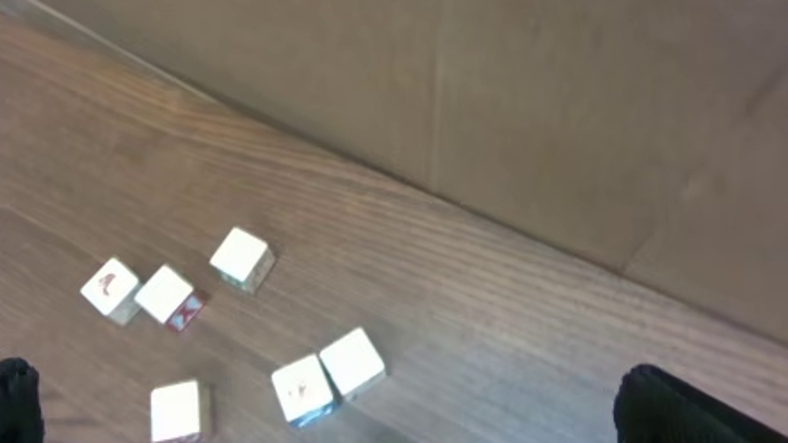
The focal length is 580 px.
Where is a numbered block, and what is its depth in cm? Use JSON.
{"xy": [301, 385], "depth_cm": 35.2}
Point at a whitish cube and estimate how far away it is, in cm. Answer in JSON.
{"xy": [353, 362], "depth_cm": 35.6}
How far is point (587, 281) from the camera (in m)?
0.40
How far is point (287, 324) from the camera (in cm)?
40.4
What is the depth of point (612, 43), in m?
0.25
